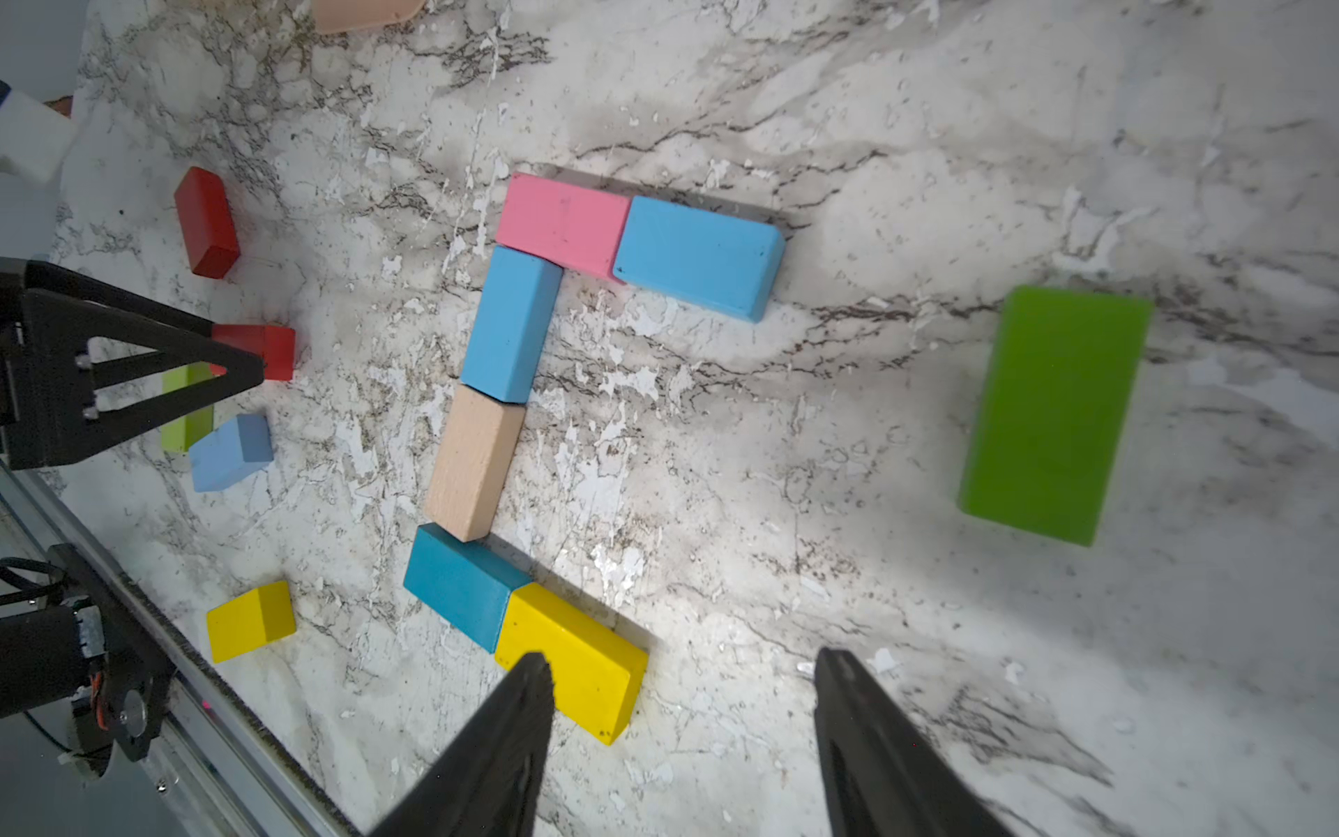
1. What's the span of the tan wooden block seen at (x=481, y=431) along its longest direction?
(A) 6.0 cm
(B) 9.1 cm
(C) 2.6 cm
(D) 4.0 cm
(A)
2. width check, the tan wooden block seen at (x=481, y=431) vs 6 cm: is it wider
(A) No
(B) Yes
(A)
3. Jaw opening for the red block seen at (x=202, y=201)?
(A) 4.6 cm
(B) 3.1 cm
(B)
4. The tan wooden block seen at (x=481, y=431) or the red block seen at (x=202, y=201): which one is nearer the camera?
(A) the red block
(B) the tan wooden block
(B)
